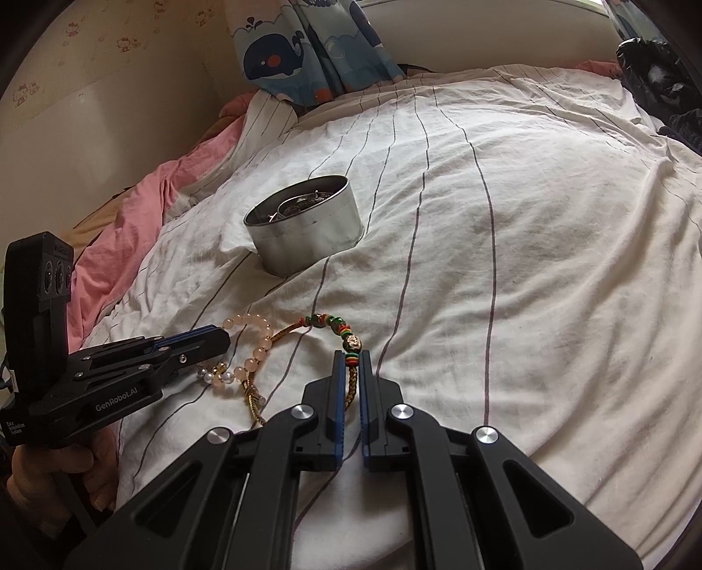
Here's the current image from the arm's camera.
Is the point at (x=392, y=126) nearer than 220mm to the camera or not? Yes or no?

no

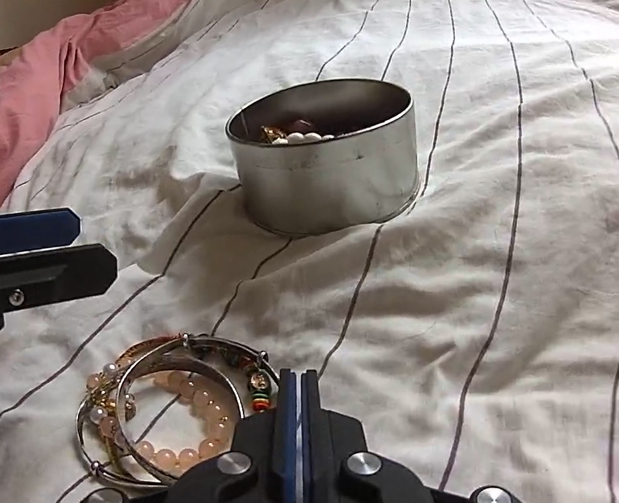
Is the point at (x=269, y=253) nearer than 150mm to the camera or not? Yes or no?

no

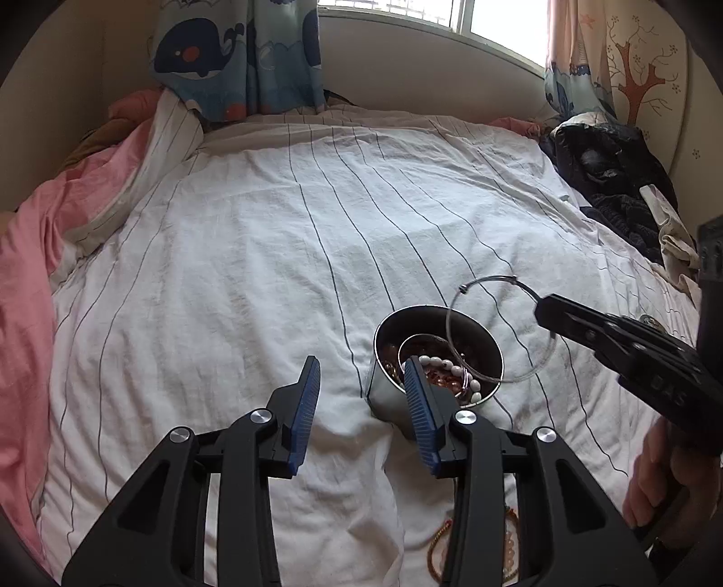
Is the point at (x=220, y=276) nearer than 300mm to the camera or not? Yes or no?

yes

